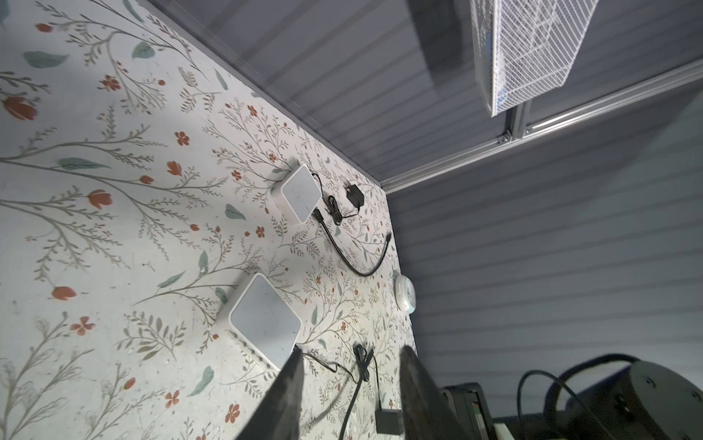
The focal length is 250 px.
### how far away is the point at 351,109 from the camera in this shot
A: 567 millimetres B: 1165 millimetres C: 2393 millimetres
A

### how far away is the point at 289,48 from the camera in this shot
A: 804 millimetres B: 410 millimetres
B

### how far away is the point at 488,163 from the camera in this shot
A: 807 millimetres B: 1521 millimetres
A

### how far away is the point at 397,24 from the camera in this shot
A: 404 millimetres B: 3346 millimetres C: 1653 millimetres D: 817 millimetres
A

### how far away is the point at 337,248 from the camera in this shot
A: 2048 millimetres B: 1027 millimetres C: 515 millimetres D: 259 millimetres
C

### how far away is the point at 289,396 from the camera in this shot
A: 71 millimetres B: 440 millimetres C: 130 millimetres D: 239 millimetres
A

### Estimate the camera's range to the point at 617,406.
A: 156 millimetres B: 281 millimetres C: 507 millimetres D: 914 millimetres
A

